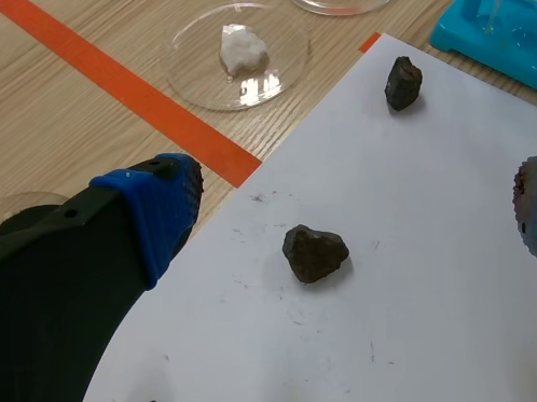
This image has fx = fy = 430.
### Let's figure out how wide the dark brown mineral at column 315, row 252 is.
2.4 centimetres wide.

